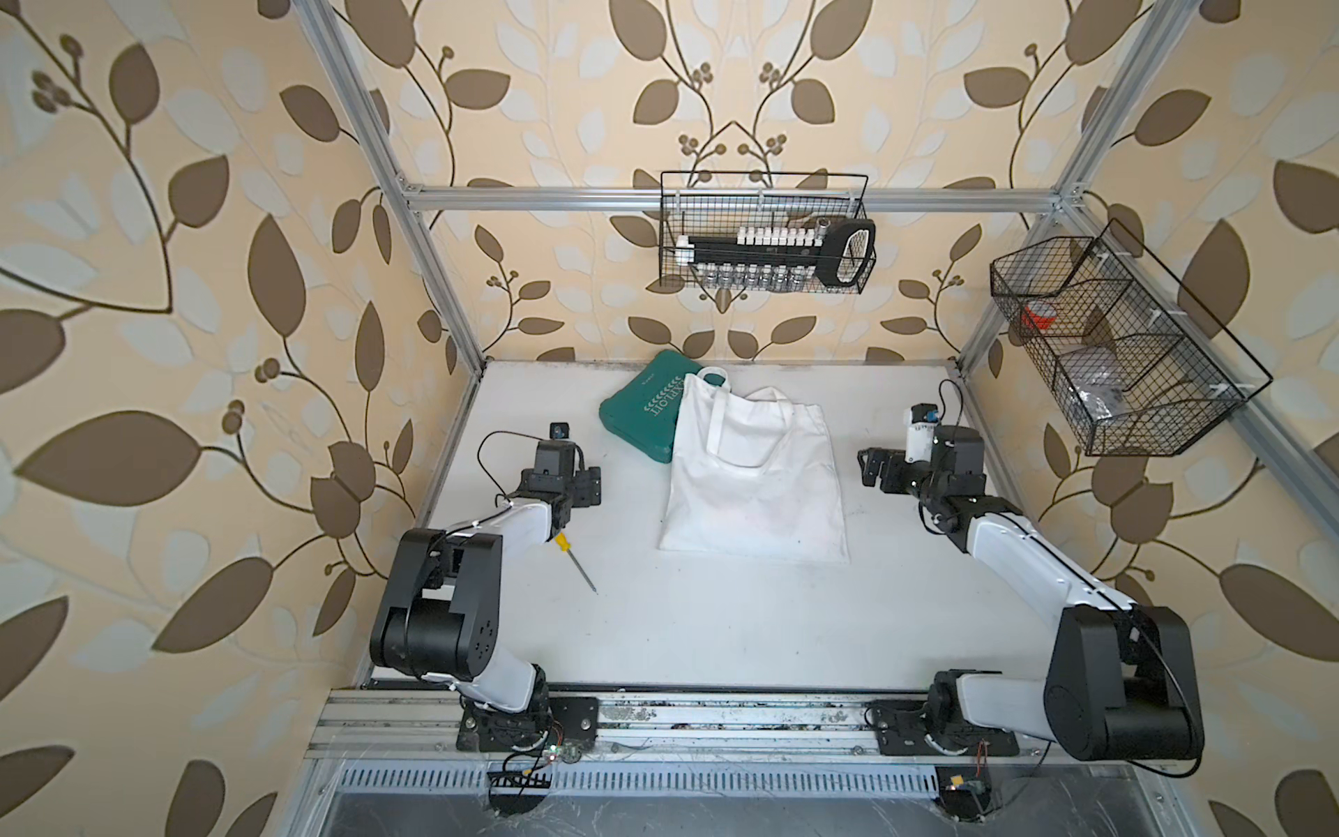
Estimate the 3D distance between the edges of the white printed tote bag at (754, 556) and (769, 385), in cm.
40.3
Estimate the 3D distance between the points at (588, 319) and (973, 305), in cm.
86.1
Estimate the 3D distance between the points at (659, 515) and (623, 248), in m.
0.528
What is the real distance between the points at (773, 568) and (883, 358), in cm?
62.2
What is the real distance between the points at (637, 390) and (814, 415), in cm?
39.0
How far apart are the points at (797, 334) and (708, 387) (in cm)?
28.3
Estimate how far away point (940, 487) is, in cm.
68.8
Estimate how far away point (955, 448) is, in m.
0.676
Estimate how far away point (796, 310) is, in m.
1.149
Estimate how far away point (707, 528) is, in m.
0.919
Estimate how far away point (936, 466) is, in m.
0.711
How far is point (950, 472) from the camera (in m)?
0.690
